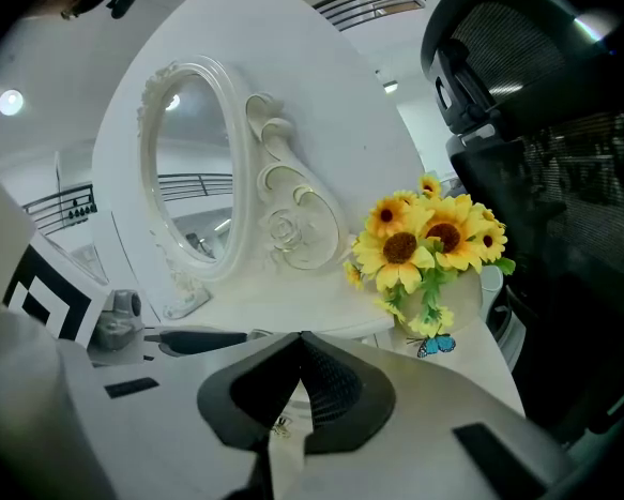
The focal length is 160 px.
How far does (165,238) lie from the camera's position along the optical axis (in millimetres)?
439

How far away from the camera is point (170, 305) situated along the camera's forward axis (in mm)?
356

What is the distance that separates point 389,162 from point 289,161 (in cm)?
15.4

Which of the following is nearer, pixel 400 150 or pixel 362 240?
pixel 362 240

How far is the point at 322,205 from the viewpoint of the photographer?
23.3 centimetres

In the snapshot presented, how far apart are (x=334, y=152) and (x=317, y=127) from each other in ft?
0.173

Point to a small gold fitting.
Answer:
(279, 424)

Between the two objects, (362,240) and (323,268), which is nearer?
(362,240)

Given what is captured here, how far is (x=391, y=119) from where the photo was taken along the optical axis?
0.201 metres

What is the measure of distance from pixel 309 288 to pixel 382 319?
13.7 centimetres

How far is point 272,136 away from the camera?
0.222 meters

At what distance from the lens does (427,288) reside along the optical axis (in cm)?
11.1

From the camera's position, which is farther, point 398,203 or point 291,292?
point 291,292

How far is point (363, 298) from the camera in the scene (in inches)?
6.63

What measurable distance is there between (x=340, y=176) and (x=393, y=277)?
19.0 centimetres

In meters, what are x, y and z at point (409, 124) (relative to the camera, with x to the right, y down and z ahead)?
(0.154, -0.195, 0.198)

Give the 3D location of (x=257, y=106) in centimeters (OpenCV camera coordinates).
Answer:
(-8.4, -23.4, 20.4)

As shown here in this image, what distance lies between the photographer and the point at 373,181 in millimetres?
238
